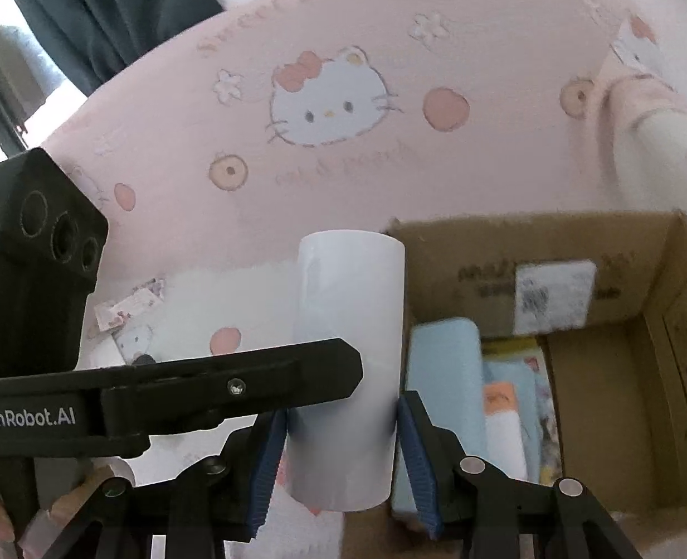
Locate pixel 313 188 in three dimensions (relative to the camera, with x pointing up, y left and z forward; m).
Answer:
(0.147, 0.047, 0.538)

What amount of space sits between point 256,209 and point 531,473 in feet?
1.789

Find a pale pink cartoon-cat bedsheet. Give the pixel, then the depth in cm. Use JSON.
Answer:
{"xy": [337, 100], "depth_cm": 46.0}

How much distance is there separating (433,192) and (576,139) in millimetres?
232

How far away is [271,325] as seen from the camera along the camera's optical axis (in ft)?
1.611

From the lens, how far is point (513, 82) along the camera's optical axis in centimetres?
36.8

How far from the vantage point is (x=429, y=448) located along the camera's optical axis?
8.6 cm

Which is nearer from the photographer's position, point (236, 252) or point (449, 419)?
point (449, 419)

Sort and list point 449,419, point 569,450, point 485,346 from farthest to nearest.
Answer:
point 485,346, point 569,450, point 449,419

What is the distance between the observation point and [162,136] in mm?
523

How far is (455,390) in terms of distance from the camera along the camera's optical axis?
0.223m

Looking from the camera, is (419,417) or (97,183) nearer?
(419,417)

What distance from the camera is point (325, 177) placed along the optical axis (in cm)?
52.5

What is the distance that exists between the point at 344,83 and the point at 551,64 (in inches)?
11.70

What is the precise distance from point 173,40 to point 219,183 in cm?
28.4

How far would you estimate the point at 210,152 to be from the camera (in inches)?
20.90

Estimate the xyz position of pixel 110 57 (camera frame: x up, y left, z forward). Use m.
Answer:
(0.465, 0.465, 0.464)

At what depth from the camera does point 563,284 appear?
0.266 metres
